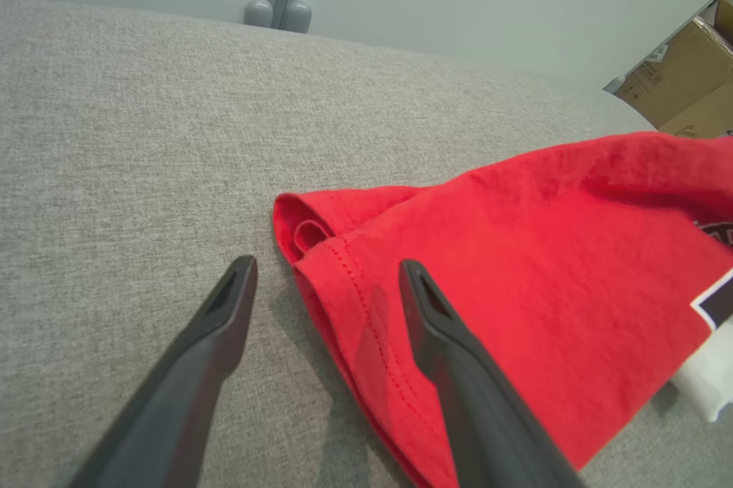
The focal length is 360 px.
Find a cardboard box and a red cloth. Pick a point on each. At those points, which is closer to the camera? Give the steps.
Cardboard box: pixel (691, 97), depth ≈ 74.8 cm
Red cloth: pixel (571, 260), depth ≈ 17.1 cm
Compare the depths: 17.1 < 74.8
Closer: red cloth
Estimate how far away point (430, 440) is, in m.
0.110
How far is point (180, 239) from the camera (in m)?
0.121
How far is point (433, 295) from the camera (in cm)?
9.1
